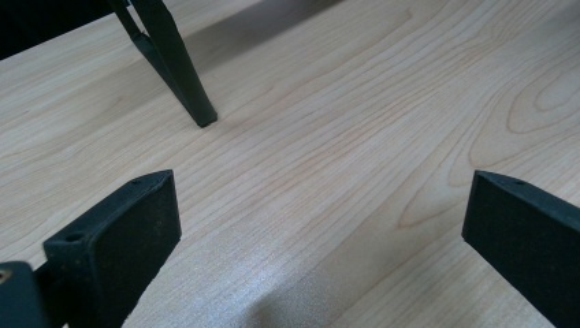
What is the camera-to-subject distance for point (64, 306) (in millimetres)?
60

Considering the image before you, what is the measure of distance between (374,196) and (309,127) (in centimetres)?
6.1

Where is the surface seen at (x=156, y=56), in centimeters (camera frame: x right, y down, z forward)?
(-12.4, -10.0, 27.5)

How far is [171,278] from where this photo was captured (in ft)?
0.442

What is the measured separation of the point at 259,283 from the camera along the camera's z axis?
4.93 inches

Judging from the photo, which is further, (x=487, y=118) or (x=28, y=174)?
(x=28, y=174)

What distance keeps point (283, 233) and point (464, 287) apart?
0.244ft

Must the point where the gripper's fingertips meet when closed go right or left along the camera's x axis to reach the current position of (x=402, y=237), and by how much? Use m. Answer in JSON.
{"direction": "right", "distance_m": 0.038}

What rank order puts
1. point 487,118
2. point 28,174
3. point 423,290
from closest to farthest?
point 423,290 → point 487,118 → point 28,174

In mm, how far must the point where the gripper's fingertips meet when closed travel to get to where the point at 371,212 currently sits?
38

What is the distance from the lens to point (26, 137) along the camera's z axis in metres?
0.243

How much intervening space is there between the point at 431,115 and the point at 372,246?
0.282ft

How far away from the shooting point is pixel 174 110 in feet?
0.729

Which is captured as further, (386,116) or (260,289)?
(386,116)

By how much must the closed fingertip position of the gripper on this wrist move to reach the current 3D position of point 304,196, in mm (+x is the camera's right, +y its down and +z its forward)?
(-2, 8, 35)

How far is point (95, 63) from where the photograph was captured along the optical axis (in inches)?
12.23

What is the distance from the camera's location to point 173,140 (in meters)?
0.199

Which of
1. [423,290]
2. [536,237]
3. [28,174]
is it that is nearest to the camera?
[536,237]

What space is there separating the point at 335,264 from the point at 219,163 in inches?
3.56

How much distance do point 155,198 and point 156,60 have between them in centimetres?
23.2

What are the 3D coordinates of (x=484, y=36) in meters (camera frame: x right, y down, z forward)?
(0.133, -0.087, 0.201)

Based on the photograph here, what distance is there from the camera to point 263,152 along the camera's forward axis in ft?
0.571

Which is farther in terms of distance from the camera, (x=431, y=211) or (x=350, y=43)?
(x=350, y=43)

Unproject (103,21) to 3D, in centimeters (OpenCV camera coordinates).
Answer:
(-25.4, -19.5, 40.1)

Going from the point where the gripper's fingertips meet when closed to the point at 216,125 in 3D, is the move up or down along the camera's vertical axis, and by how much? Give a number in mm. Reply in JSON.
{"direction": "up", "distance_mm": 34}

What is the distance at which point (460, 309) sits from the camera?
0.342 feet

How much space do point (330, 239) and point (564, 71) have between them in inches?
6.42
